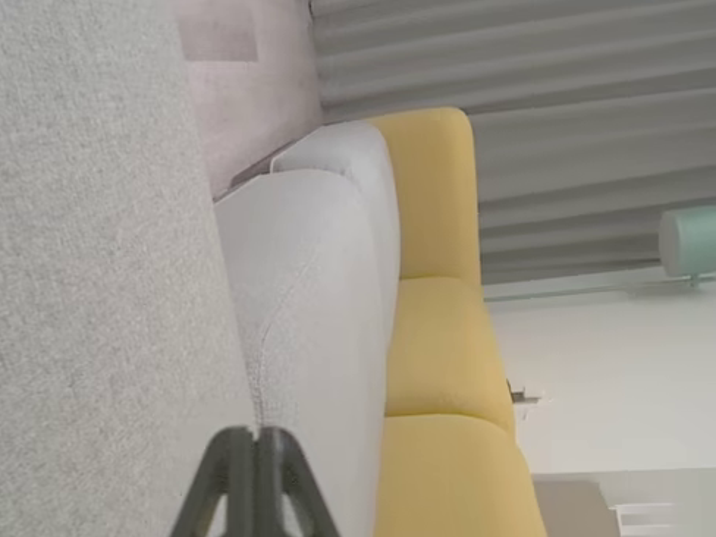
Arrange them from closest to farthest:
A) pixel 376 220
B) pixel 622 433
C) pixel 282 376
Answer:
pixel 282 376
pixel 376 220
pixel 622 433

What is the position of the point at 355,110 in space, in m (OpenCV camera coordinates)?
(-0.027, -0.748, 3.682)

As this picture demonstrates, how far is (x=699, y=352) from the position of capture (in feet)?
8.908

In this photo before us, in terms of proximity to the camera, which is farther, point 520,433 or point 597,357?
point 597,357

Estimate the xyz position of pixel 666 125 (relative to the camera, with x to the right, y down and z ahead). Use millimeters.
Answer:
(1388, -630, 3641)

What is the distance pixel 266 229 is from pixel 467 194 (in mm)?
2018

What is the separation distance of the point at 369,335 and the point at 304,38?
228.7 centimetres

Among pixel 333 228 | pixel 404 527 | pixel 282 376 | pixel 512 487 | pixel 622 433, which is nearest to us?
pixel 282 376

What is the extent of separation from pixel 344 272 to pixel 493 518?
57.9cm

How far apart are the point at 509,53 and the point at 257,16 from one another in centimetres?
158.5

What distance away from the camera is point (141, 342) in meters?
0.264

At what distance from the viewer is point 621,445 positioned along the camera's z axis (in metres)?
2.123

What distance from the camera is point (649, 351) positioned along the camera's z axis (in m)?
2.790

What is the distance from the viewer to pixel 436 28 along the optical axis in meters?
3.580

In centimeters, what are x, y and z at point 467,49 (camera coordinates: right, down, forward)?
(47.8, -98.4, 359.8)

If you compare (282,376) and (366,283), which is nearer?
(282,376)

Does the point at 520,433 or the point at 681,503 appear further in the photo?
the point at 520,433

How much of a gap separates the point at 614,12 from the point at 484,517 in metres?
2.832

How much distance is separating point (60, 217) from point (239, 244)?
2.231ft

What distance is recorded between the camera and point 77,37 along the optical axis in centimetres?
25.8

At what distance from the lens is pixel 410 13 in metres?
3.568

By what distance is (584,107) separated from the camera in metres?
3.637

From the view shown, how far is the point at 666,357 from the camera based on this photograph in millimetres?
2718
